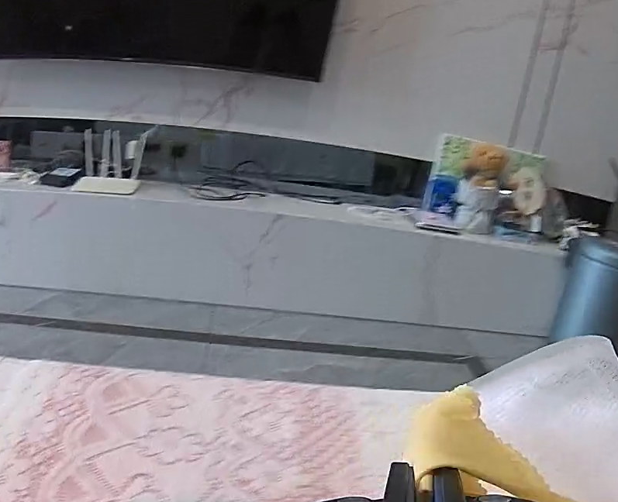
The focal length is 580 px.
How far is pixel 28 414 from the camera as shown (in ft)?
1.465

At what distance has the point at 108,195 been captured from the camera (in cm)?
158.7

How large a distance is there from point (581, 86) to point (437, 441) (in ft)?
6.427

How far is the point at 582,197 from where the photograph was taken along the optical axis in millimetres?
1894

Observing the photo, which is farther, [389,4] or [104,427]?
[389,4]

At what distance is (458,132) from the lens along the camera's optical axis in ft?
5.956

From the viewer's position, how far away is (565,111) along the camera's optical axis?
5.893 ft

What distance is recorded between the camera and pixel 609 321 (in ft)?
5.092

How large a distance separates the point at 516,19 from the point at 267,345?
1280 millimetres

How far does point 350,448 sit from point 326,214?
4.161ft

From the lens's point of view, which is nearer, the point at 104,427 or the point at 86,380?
the point at 104,427

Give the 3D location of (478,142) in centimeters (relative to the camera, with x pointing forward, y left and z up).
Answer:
(181.6, -53.8, 36.6)

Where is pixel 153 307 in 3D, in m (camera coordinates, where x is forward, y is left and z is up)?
(1.630, 0.454, -0.152)

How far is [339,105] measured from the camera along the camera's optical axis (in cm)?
177.2

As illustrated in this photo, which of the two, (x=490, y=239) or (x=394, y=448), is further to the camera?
(x=490, y=239)

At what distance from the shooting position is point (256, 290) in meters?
1.693

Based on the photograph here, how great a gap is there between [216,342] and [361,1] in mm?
1092

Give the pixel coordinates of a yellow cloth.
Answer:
(466, 441)
